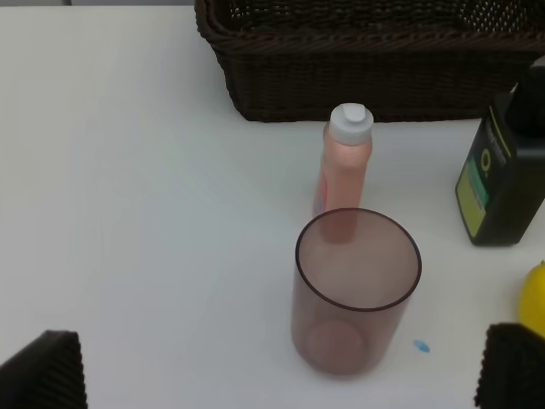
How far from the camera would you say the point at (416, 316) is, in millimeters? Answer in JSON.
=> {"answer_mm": 439}
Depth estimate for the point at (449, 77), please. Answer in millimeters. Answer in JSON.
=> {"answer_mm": 522}
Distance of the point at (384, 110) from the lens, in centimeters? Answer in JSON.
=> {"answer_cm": 55.8}
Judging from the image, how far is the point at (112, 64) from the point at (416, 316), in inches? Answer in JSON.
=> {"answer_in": 15.2}
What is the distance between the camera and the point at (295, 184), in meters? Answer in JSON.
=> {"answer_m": 0.517}
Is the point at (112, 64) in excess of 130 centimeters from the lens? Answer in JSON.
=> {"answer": false}
